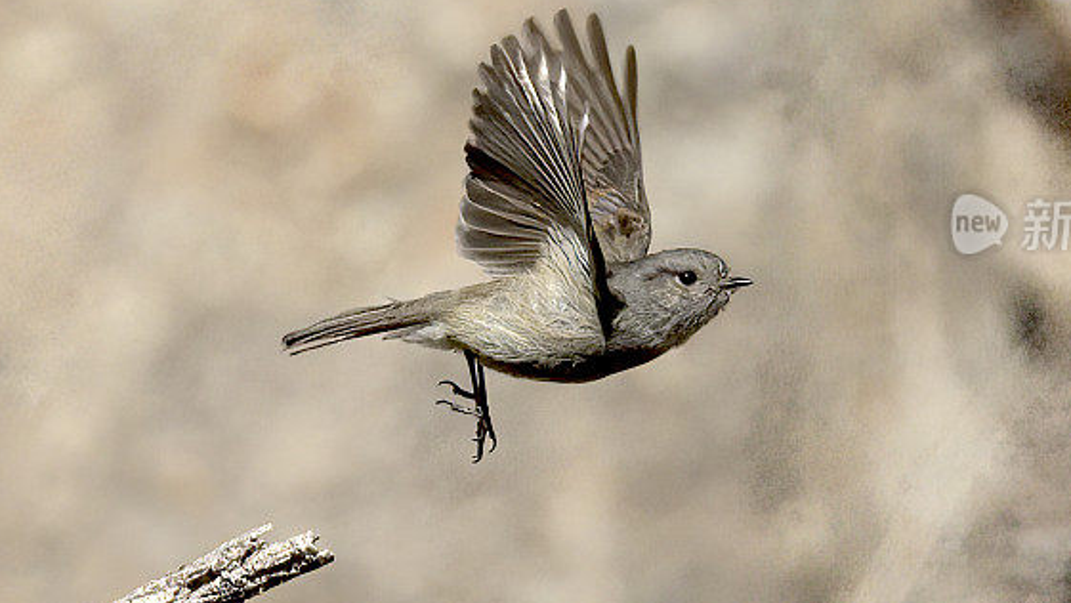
Question: Camera distance of the small gray bird near (550, 233) (inches)? Round it. Answer in JSON.
Answer: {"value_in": 24}

Question: What depth does the camera see the point at (734, 493) at (inches)? Round it. Answer in JSON.
Answer: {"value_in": 32}

Question: From the camera, how far is the point at (378, 21) (inches)? Round it. Answer in JSON.
Answer: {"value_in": 32}

Question: Camera distance of the point at (541, 189) (inches)? Round it. Answer in JSON.
Answer: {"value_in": 23}

